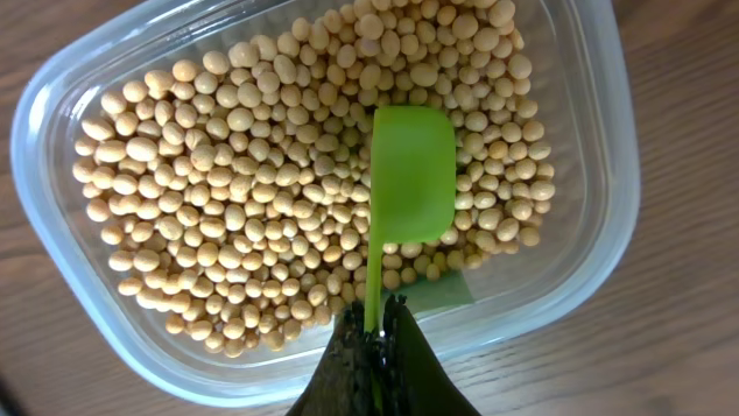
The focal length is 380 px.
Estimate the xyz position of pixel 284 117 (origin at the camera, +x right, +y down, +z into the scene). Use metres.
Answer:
(-0.025, -0.028, 0.114)

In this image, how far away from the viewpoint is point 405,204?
101mm

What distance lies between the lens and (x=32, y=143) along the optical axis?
0.329 ft

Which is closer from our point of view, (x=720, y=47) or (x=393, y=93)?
(x=393, y=93)

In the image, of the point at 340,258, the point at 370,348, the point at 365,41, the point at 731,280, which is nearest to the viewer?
the point at 370,348

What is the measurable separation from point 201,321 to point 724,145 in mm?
222

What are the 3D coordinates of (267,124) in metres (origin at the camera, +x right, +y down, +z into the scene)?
(-0.031, -0.025, 0.114)

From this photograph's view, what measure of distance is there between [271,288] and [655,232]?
0.573 feet

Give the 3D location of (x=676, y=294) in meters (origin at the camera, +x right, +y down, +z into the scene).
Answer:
(0.151, 0.042, 0.185)

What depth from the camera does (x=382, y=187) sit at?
10.1 centimetres

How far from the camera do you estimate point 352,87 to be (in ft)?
0.369

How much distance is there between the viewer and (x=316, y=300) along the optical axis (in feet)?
0.407

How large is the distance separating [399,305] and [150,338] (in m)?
0.087

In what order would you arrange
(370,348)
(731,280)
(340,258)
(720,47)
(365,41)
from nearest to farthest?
(370,348)
(365,41)
(340,258)
(720,47)
(731,280)

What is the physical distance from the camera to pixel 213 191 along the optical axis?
0.116 meters

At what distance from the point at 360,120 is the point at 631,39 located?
0.122 meters

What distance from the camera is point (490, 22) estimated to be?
10.5 centimetres

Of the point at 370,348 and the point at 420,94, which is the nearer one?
the point at 370,348

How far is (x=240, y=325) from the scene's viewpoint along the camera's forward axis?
123 millimetres

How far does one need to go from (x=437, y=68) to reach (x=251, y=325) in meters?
0.100

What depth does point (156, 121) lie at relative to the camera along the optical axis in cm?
11.0

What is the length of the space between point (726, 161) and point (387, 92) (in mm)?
161

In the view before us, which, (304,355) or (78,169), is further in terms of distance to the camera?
(304,355)
